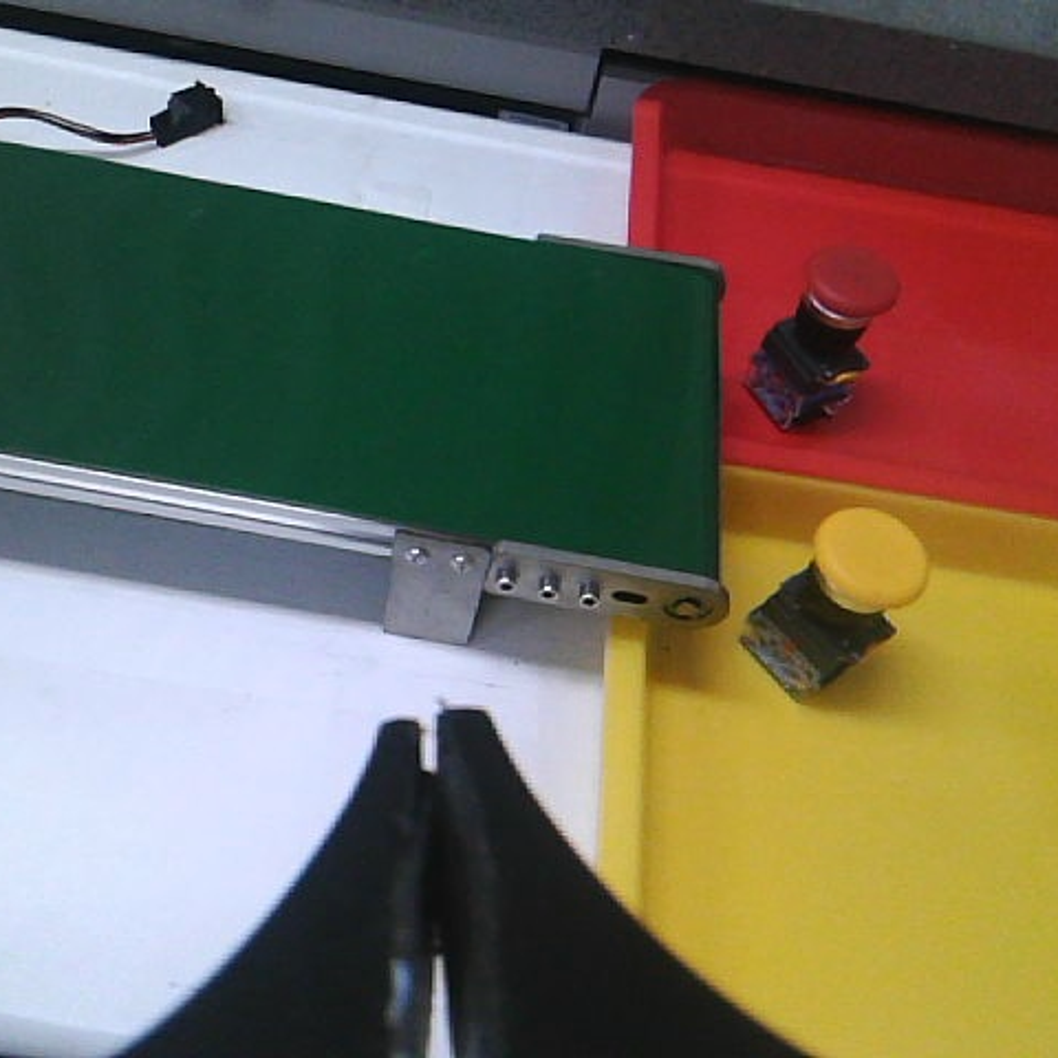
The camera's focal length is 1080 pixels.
Q1. Suppose you stand behind the camera facing the same way. Which shoulder, left or right, is the red-capped button at [856, 285] closer to?
A1. Right

Q2. Scanning the photo from top to bottom, do you reach the yellow button at [869, 560] after the red-capped button at [856, 285]?
A2. Yes

